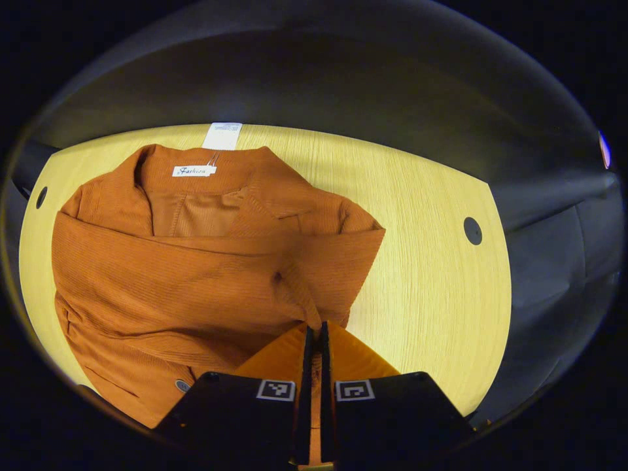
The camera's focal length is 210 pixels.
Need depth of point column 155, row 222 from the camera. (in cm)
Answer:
17.1 centimeters.
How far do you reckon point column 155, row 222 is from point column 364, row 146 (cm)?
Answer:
27.5 centimeters.
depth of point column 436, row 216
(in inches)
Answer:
9.8 inches.
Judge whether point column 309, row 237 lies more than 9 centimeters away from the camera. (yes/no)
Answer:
Yes.
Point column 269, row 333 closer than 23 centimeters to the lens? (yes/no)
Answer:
Yes.
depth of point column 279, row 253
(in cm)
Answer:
17.7 centimeters.
